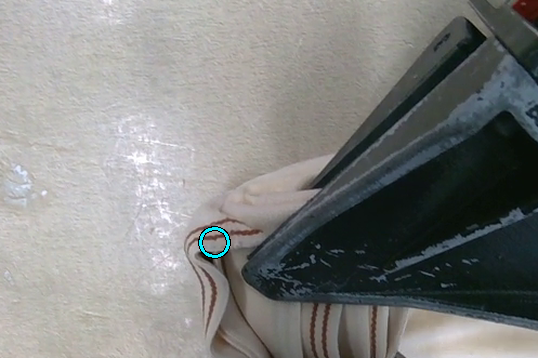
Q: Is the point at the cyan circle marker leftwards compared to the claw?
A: Yes.
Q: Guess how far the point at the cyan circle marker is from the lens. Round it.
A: The camera sees the point at the cyan circle marker at a depth of 12 cm.
